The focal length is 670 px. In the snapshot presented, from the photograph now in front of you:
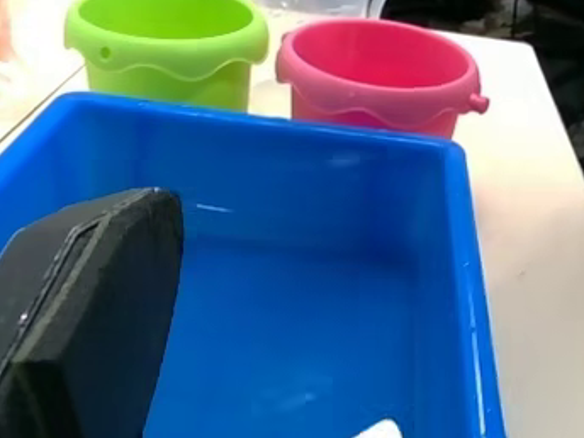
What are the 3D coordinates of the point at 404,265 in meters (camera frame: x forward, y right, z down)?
(0.342, 0.058, 0.024)

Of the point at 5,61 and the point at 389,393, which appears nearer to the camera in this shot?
the point at 389,393

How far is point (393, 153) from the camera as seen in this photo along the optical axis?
316 mm

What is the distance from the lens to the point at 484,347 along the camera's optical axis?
0.207m

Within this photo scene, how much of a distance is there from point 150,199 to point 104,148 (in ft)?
0.854

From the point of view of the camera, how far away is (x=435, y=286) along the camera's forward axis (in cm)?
27.0

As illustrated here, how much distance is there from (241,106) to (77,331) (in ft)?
1.149

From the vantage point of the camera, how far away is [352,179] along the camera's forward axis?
326 mm

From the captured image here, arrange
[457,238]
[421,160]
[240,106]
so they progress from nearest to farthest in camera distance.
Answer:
[457,238], [421,160], [240,106]

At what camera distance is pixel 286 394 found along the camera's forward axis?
270 millimetres

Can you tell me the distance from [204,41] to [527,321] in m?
0.225

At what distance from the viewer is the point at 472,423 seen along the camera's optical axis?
0.182 metres

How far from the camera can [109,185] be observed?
13.56 inches

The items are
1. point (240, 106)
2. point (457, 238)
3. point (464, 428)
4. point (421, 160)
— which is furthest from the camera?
point (240, 106)

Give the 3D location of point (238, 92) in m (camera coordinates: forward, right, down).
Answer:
(0.393, -0.031, -0.073)

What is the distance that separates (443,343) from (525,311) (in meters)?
0.122

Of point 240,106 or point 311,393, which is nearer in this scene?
point 311,393

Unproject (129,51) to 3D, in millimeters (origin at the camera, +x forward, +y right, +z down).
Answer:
(357, -83, -86)

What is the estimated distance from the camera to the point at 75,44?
37.0 centimetres

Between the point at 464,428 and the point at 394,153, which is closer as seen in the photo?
the point at 464,428

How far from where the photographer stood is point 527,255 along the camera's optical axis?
0.382m

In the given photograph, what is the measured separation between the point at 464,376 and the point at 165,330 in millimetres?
131

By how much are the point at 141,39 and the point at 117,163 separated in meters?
0.069
